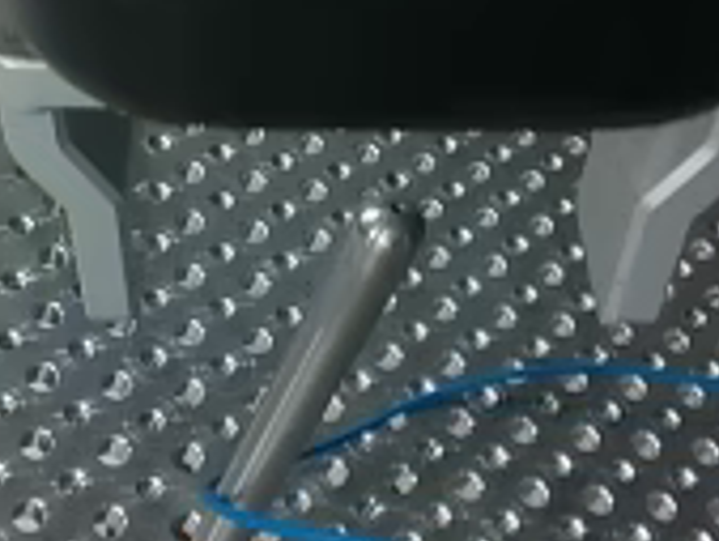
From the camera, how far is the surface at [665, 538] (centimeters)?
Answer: Roughly 38.0 cm.
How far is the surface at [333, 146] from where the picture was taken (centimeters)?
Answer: It's 42.9 cm away.
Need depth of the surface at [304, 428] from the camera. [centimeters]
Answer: Maybe 24.5 cm.
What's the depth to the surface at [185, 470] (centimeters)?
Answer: I'd estimate 34.1 cm.
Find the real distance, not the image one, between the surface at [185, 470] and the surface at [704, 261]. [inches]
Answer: ~8.1 in
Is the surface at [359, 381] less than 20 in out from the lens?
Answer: yep
